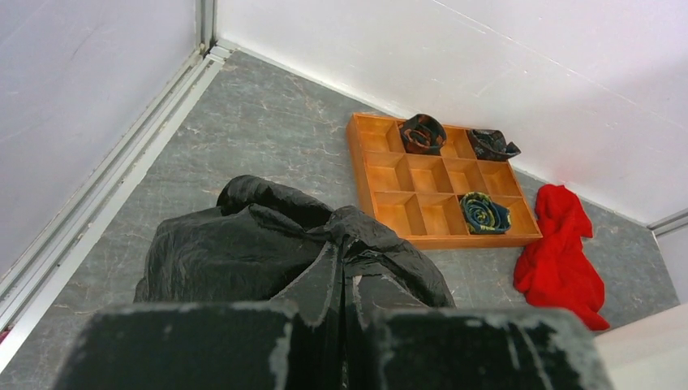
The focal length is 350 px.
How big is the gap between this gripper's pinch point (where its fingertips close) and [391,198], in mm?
471

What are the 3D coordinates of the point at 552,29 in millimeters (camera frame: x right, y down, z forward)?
(350, -286, 597)

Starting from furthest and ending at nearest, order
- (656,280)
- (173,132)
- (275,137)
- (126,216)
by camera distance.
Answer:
(656,280) > (275,137) > (173,132) > (126,216)

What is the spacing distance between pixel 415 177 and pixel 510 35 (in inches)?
11.90

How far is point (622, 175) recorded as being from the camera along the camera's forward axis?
80.3 centimetres

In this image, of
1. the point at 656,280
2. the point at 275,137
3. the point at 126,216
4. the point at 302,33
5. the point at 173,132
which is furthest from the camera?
the point at 656,280

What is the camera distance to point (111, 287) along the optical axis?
1.394 ft

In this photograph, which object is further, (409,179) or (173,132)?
(409,179)

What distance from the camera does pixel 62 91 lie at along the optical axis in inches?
16.29

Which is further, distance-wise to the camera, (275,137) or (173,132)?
(275,137)

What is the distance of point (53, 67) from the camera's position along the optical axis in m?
0.39

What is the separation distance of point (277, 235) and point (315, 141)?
51.5 centimetres

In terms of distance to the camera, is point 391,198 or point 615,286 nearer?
point 391,198

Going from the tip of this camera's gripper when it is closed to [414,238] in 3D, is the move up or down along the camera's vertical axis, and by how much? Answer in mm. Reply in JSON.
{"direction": "down", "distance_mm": 49}

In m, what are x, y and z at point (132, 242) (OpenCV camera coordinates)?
(-0.286, 0.061, 0.459)

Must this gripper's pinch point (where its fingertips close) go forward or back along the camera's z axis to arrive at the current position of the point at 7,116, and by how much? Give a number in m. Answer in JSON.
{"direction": "forward", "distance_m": 0.207}

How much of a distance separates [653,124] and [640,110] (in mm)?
52

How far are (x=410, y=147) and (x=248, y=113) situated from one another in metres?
0.30

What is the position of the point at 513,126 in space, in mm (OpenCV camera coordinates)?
(358, -152, 759)

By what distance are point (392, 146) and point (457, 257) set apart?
242mm

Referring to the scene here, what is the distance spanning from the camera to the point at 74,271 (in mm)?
423

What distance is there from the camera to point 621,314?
0.69 meters

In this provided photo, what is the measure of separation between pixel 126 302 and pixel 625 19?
844mm

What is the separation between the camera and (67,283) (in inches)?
16.23

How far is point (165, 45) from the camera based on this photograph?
23.82 inches

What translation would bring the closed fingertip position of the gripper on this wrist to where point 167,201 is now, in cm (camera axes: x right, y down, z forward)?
(-26.1, -1.0, 35.4)

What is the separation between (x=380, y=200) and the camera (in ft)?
2.00
